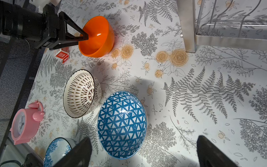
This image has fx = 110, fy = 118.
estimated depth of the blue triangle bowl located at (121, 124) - 10.9 inches
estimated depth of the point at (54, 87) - 18.3 inches
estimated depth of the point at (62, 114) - 16.3 inches
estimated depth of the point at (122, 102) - 10.8 inches
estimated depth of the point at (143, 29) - 12.2 inches
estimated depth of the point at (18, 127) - 18.3 inches
